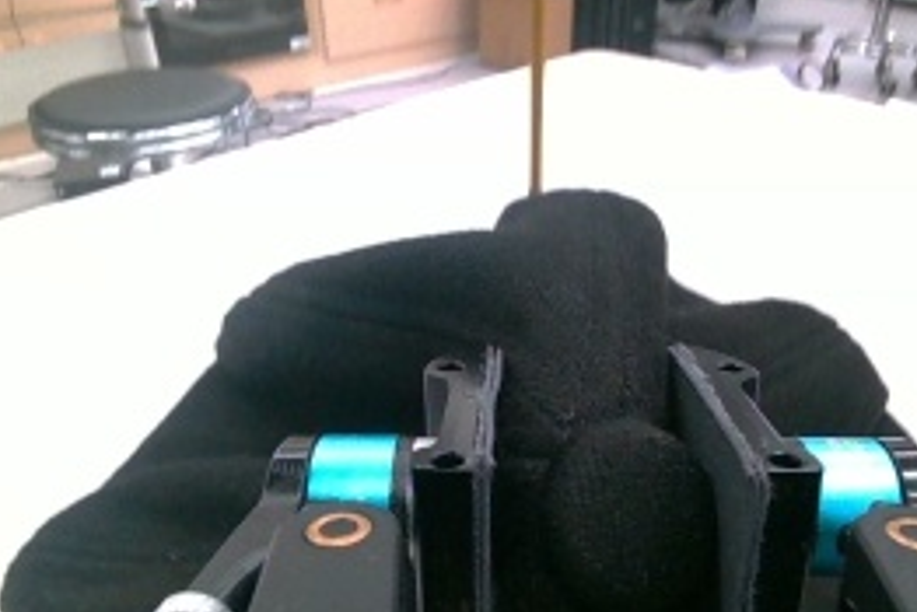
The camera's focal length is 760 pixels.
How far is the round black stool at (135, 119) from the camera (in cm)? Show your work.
Real span ≈ 30.3 cm
Endpoints: (43, 148), (247, 86)
Span in the image = sqrt((247 - 43)^2 + (148 - 86)^2) = 213 px
Depth = focal length * real span / span in the image = 760 * 30.3 / 213 = 108.1 cm
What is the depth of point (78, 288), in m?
0.366
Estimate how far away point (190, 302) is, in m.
0.355
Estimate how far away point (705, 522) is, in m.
0.090
